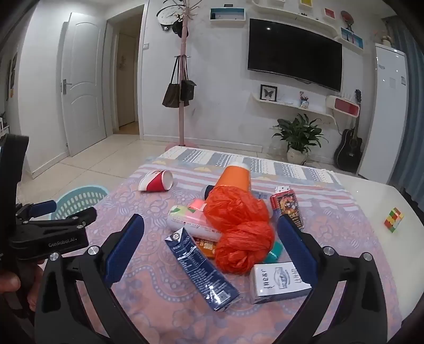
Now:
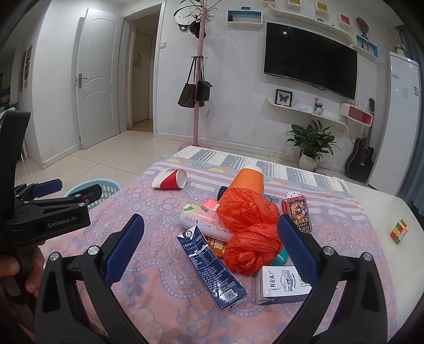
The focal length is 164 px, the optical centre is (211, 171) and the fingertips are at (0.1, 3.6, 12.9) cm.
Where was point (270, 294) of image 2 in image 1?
[265, 292]
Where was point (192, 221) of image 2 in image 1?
[180, 223]
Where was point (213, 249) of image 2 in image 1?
[202, 250]
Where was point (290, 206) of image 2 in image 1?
[279, 202]
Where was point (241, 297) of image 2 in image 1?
[234, 297]
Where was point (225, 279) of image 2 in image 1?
[216, 280]
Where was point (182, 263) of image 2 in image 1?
[172, 266]
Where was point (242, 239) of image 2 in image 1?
[231, 238]
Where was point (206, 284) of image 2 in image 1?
[197, 287]
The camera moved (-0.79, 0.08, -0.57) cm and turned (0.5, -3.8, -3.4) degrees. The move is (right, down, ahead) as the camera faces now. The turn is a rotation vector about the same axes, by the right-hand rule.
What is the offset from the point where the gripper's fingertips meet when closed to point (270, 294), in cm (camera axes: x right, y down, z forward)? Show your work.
In image 1: (265, 292)
Lens distortion: too large to triangulate
Depth ≈ 16.0 cm
Right of the camera ≈ 7.8 cm
Down from the camera ≈ 16.1 cm
From the fingertips = (right, down, depth) - fingertips = (7.8, 16.1, 16.0) - (0.1, 3.6, 12.9) = (7.7, 12.5, 3.1) cm
Between the fingers? no
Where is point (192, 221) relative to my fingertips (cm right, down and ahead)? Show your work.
In image 1: (180, 223)
Lens distortion: small
Corrected for the turn = (180, 223) rotated by (-0.5, 3.8, 3.4) degrees = (188, 222)
Parallax in x = 188 - 192 = -4 px, too small to triangulate
Depth ≈ 27.9 cm
Right of the camera ≈ -3.4 cm
Down from the camera ≈ 8.8 cm
From the fingertips = (right, down, depth) - fingertips = (-3.4, 8.8, 27.9) - (0.1, 3.6, 12.9) = (-3.5, 5.2, 15.0) cm
Between the fingers? no
